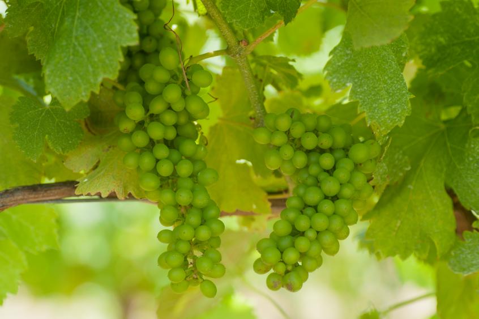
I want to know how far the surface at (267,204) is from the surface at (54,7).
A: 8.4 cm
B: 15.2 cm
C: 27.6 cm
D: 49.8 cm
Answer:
C
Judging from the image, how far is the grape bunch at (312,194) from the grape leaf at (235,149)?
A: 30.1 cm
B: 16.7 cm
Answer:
B
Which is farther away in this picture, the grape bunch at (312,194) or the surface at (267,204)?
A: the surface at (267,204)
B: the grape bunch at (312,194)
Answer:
A
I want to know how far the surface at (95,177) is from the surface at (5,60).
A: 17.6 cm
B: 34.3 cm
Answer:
A
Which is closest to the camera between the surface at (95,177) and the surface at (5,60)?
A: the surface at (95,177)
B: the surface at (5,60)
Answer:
A
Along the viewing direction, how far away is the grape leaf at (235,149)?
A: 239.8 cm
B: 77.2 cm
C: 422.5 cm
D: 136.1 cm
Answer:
B
